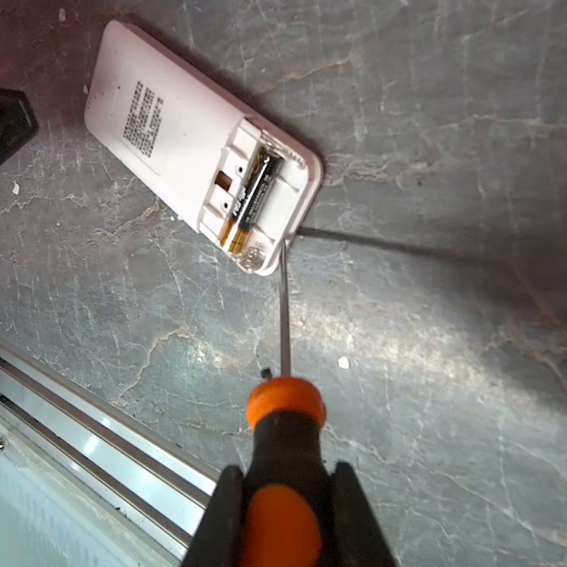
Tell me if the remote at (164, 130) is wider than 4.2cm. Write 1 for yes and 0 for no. 1
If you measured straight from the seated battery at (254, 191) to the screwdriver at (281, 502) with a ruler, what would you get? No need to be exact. 12cm
